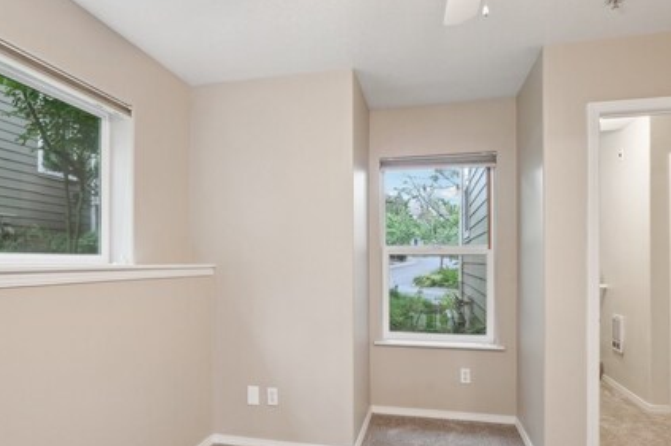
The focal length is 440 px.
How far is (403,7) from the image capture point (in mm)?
2308

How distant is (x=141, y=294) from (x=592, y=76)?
110 inches

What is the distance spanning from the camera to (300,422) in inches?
112

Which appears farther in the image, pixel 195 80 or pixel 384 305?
pixel 384 305

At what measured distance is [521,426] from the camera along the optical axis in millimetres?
3277

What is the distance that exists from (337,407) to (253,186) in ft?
5.17

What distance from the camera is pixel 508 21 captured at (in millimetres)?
2480

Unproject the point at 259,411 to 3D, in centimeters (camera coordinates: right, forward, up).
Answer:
(-53, 291, -130)

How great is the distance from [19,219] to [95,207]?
1.62 ft

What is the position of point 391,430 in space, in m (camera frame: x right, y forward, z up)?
(0.41, 3.25, -1.57)

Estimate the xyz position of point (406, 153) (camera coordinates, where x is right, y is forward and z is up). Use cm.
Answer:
(57, 380, 57)

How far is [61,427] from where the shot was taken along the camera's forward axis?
170 centimetres

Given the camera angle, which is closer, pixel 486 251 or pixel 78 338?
pixel 78 338

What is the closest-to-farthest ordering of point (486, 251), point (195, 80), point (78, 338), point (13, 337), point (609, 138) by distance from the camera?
point (13, 337), point (78, 338), point (195, 80), point (486, 251), point (609, 138)

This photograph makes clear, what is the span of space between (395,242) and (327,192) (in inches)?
45.9

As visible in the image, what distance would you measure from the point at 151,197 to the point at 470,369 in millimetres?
2737

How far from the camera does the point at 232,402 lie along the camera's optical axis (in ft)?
9.67

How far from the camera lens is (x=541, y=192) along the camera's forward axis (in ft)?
9.07

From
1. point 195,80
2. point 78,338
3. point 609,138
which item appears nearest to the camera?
point 78,338

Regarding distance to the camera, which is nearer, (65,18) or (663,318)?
(65,18)

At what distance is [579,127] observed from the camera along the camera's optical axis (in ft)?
8.83

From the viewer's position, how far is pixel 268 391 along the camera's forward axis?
2.90 meters

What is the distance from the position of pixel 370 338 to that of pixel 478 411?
1012 mm
